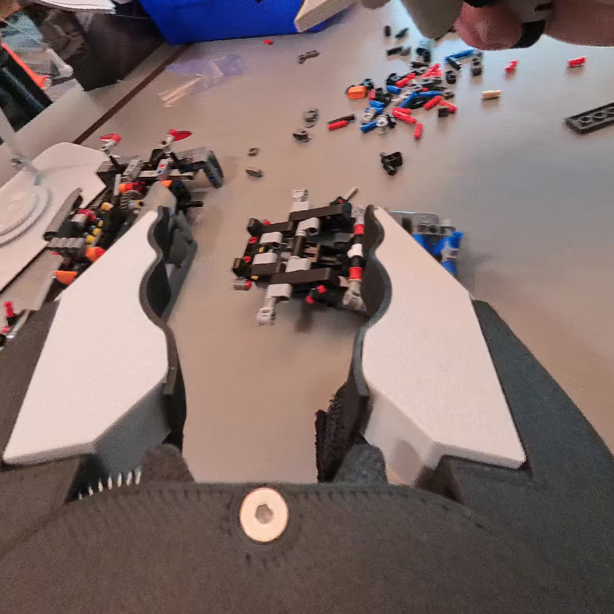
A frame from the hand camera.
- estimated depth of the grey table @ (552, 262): 8.6in
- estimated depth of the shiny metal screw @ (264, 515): 2.2in
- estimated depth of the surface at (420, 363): 3.1in
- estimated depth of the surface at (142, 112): 16.8in
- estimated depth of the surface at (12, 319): 9.4in
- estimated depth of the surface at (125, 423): 2.6in
